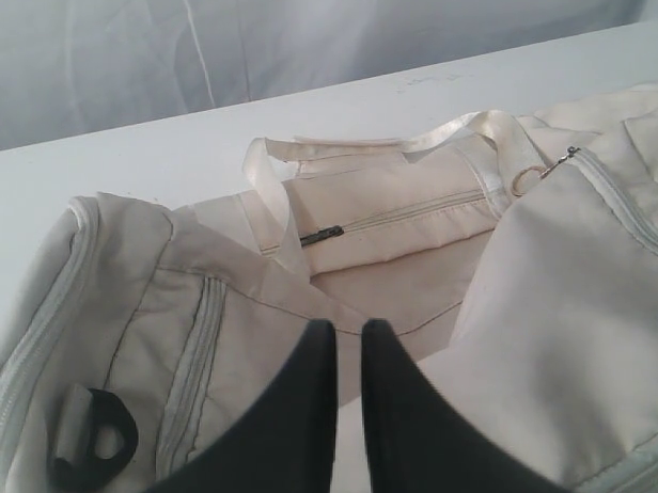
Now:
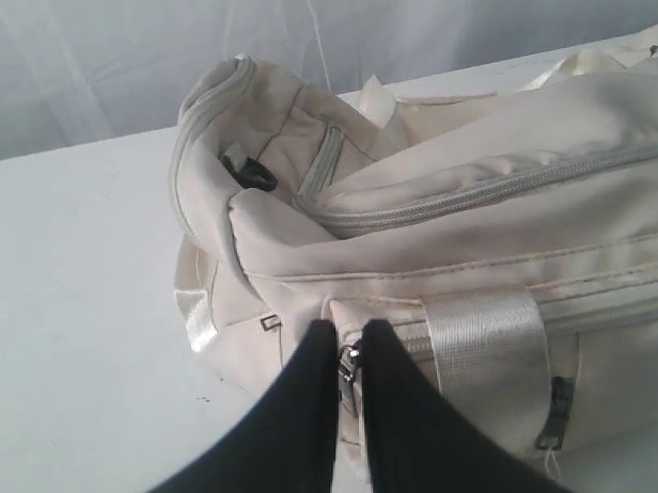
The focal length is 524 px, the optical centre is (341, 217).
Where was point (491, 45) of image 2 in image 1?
[395, 43]
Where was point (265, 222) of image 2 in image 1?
out of view
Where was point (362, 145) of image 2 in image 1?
[249, 289]
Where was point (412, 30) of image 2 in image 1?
[308, 26]
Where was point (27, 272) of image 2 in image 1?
out of view
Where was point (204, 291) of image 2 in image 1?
out of view
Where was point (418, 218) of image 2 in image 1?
out of view
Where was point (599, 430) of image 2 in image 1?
out of view
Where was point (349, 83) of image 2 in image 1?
[234, 81]
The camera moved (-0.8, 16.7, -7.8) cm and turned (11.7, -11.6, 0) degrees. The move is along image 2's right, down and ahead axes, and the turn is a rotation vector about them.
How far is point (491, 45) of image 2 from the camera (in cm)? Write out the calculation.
In image 1: (395, 43)
Lens distortion: small
Corrected for the turn = (395, 43) rotated by (-11.7, 11.6, 0) degrees = (501, 151)
Disparity in y = 151 - 45 = 106 px
Pixels from centre = 151 - 217 = -66 px
Depth = (focal length · move down - pixels from centre · move ahead) / disparity = (524 · 16.7 - (-66) · (-7.8)) / 106 = (8750.8 - 514.8) / 106 = 8236 / 106 = 77.7 cm
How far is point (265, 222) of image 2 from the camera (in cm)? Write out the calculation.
In image 1: out of view, so can't triangulate
Depth ≈ 19.7 cm
